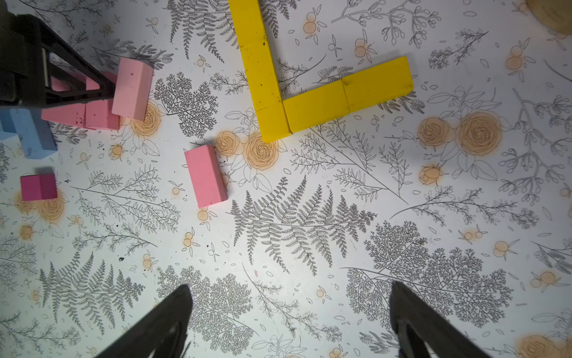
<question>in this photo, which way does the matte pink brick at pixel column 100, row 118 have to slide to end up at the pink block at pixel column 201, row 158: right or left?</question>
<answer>Right</answer>
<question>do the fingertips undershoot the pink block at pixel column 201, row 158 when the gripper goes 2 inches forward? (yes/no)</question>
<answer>Yes</answer>
